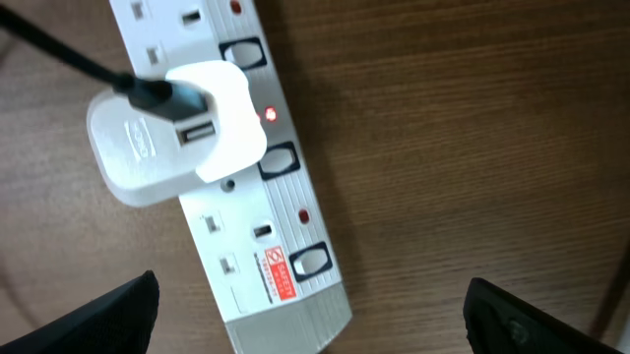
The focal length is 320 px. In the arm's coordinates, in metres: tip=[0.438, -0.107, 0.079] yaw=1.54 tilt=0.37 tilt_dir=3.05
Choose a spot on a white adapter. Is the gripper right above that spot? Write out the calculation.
White adapter: at (162, 156)
Spot straight below the gripper: (308, 236)
Gap right in the picture ≈ -0.057 m
Gap up in the picture ≈ 0.040 m
Picture right, in the arm's axes = (cos(yaw), sin(yaw)) = (cos(1.54), sin(1.54)) = (0.031, 1.000)
Picture up, in the arm's axes = (-sin(yaw), cos(yaw)) = (-1.000, 0.031)
Move = gap right * picture right + gap up * picture up = -0.057 * (0.031, 1.000) + 0.040 * (-1.000, 0.031) = (-0.042, -0.056) m
New position = tip + move = (0.438, -0.107) + (-0.042, -0.056) = (0.396, -0.163) m
Length of the move = sqrt((-0.042)^2 + (-0.056)^2) = 0.070 m
Lined up (within 0.02 m)? 0.070 >= 0.02, so no
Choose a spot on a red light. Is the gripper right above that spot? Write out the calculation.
Red light: at (270, 111)
Spot straight below the gripper: (308, 236)
Gap right in the picture ≈ -0.020 m
Gap up in the picture ≈ 0.063 m
Picture right, in the arm's axes = (cos(yaw), sin(yaw)) = (cos(1.54), sin(1.54)) = (0.031, 1.000)
Picture up, in the arm's axes = (-sin(yaw), cos(yaw)) = (-1.000, 0.031)
Move = gap right * picture right + gap up * picture up = -0.020 * (0.031, 1.000) + 0.063 * (-1.000, 0.031) = (-0.064, -0.018) m
New position = tip + move = (0.438, -0.107) + (-0.064, -0.018) = (0.374, -0.125) m
Length of the move = sqrt((-0.064)^2 + (-0.018)^2) = 0.066 m
Lined up (within 0.02 m)? 0.066 >= 0.02, so no
